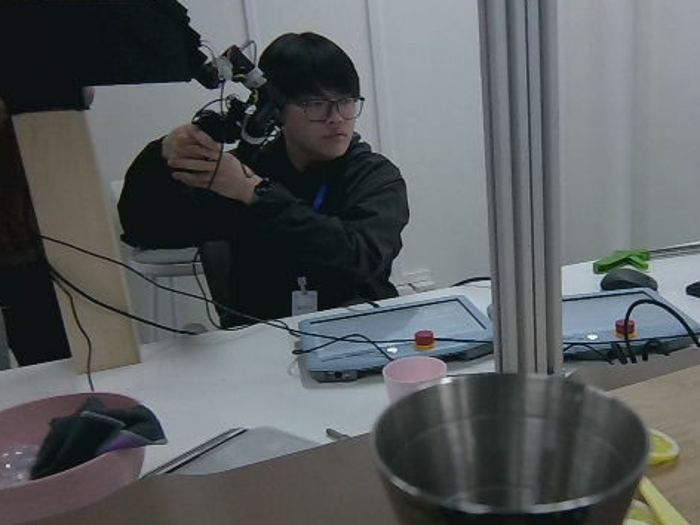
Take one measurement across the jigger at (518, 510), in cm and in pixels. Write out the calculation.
Actual size ≈ 3.7 cm
Edge pixels: (395, 510), (625, 510)
Size in pixels = 625 - 395 = 230 px
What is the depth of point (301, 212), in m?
1.363
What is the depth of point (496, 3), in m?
0.547
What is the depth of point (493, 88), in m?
0.570
